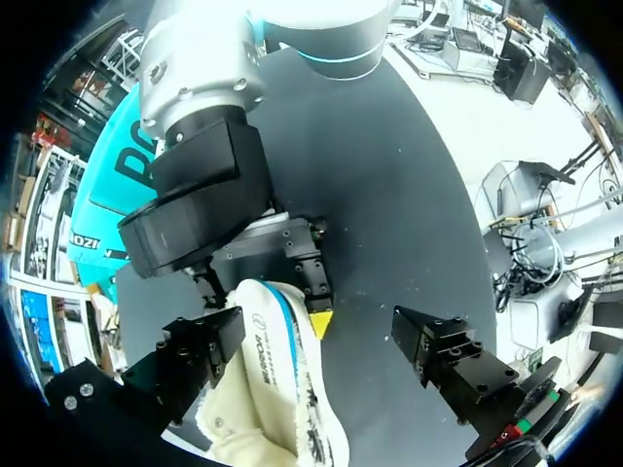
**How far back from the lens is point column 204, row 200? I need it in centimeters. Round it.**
8 centimeters or so.

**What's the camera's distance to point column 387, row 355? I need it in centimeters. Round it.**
It's roughly 16 centimeters from the lens.

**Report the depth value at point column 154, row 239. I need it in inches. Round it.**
Around 3 inches.

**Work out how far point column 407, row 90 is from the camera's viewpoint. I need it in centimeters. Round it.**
It's about 21 centimeters away.

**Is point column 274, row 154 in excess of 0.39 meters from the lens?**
No

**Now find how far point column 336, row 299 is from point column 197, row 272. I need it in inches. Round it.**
That's roughly 5 inches.

